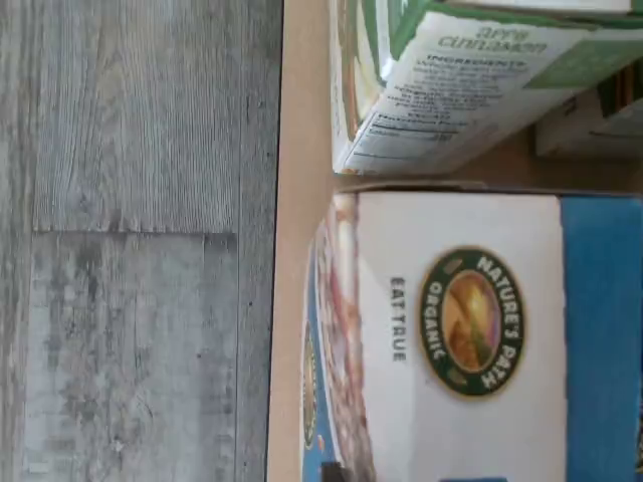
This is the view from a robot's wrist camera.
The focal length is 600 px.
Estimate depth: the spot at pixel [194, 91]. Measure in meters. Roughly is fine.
around 0.41 m
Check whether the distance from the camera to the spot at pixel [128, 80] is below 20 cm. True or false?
false
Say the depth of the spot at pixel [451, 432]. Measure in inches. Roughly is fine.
around 5 in
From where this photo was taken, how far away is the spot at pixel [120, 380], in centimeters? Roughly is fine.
around 39 cm
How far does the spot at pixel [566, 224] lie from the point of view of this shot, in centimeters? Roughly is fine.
around 13 cm
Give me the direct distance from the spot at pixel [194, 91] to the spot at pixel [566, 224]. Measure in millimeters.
around 330 mm
